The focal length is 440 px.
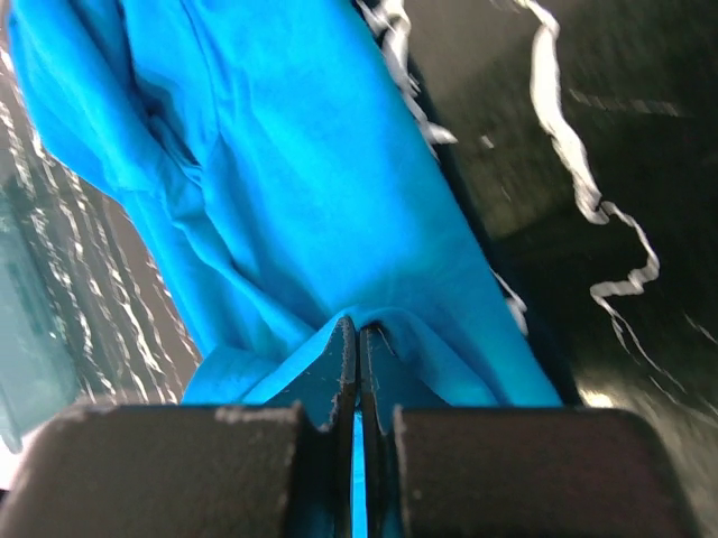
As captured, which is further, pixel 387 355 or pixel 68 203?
pixel 68 203

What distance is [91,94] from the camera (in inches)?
8.23

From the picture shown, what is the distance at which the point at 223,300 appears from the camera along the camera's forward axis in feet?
0.772

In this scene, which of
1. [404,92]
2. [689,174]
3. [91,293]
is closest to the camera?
[689,174]

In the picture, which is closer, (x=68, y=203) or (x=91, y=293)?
(x=68, y=203)

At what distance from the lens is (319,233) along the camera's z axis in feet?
0.576

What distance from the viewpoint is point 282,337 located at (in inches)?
8.07

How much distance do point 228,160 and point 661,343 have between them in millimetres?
177

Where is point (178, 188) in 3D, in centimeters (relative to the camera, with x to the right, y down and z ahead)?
(-9.2, -4.3, 21.9)

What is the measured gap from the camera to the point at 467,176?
0.132m

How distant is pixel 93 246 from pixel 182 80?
236mm

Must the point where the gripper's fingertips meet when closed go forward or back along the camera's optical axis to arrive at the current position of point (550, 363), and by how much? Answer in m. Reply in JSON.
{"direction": "back", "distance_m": 0.018}

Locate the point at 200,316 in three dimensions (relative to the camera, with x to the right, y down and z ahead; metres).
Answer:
(-0.090, 0.023, 0.240)

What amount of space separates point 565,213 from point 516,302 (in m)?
0.031

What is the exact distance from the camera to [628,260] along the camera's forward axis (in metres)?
0.110

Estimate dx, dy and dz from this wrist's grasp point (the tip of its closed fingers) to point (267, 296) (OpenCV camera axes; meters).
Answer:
(-0.043, -0.009, 0.054)

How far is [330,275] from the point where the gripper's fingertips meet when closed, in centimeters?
3.7

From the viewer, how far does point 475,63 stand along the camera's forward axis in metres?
0.121

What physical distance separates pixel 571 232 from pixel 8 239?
691 millimetres

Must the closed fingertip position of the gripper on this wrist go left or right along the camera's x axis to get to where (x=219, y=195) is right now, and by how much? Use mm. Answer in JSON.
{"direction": "left", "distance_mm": 65}

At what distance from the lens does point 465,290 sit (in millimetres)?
140

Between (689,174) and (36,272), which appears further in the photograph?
(36,272)

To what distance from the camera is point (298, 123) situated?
16.4 centimetres

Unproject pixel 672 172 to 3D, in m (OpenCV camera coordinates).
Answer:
(0.070, -0.023, 0.099)

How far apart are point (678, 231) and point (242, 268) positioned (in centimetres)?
16.9

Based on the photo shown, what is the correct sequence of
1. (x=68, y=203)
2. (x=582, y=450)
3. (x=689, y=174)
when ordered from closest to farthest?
(x=582, y=450) → (x=689, y=174) → (x=68, y=203)

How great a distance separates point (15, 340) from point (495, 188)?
0.643m
